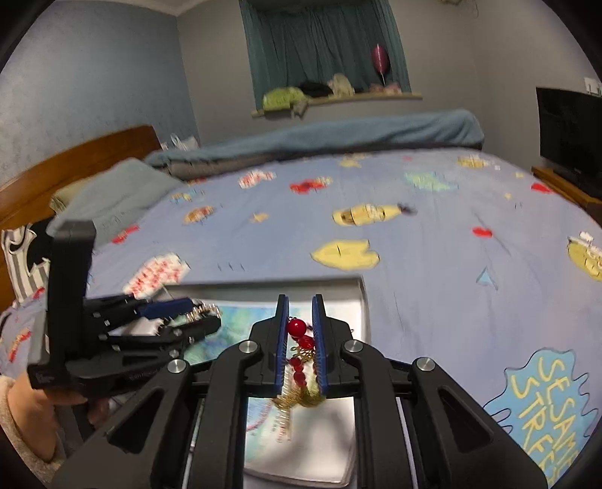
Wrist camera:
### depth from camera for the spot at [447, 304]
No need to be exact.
20 centimeters.

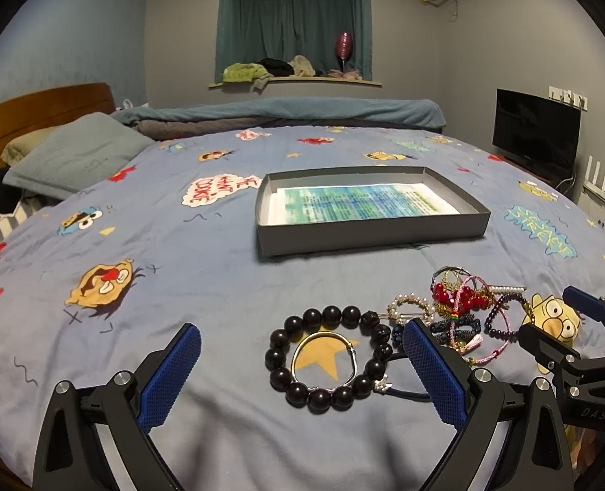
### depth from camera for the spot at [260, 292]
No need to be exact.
22 centimeters.

